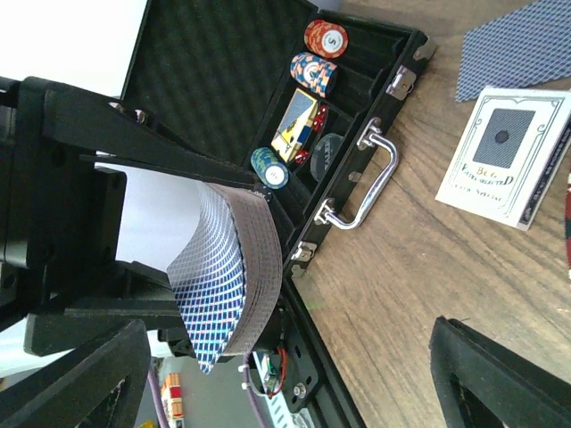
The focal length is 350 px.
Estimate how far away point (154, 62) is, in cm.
48.1
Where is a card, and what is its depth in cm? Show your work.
Location: (514, 142)
Edge pixels: (482, 216), (536, 90)
Apparent size = sqrt((536 - 482)^2 + (216 - 90)^2) = 137 px
Physical size: about 9.0 cm
Distance from the camera = focal length * physical size / apparent size = 350 * 9.0 / 137 = 23.0 cm
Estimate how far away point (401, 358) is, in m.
0.296
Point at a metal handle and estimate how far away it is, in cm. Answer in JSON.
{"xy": [371, 137], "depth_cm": 34.4}
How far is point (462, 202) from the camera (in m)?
0.256
